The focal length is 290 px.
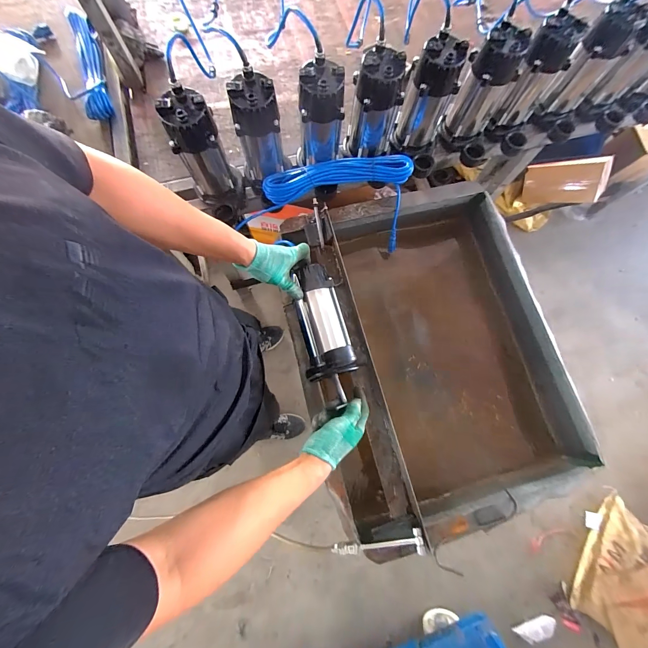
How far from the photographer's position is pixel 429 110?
673 millimetres

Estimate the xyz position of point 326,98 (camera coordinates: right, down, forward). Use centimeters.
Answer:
(0.5, -41.4, 53.7)

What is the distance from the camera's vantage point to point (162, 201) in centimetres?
41.2

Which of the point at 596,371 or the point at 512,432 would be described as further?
the point at 596,371

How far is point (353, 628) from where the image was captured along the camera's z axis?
1119 millimetres

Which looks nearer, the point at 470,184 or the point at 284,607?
the point at 470,184

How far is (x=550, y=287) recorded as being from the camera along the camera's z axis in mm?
1462

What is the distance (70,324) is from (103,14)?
890 millimetres

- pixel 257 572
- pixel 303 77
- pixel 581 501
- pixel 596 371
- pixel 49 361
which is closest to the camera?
pixel 49 361

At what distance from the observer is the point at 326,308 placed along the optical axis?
1.959 feet

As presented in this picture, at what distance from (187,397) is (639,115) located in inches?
51.53

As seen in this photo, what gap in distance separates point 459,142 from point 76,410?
0.93 m

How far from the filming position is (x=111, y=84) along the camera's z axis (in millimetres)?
770

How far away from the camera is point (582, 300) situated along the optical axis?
4.791 ft

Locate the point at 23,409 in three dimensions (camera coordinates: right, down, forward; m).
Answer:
(-0.171, 0.049, 0.167)

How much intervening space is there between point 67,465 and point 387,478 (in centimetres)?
54.6

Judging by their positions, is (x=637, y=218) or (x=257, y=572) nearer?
(x=257, y=572)

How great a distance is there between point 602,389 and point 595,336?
0.25 m

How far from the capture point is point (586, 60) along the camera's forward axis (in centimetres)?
65.0

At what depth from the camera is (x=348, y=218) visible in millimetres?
729

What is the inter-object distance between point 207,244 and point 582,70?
93.0 centimetres

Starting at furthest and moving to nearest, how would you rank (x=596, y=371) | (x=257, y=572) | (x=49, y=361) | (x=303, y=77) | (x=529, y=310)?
(x=596, y=371), (x=257, y=572), (x=529, y=310), (x=303, y=77), (x=49, y=361)

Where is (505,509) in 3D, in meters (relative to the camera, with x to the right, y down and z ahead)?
(0.360, 0.367, 0.579)
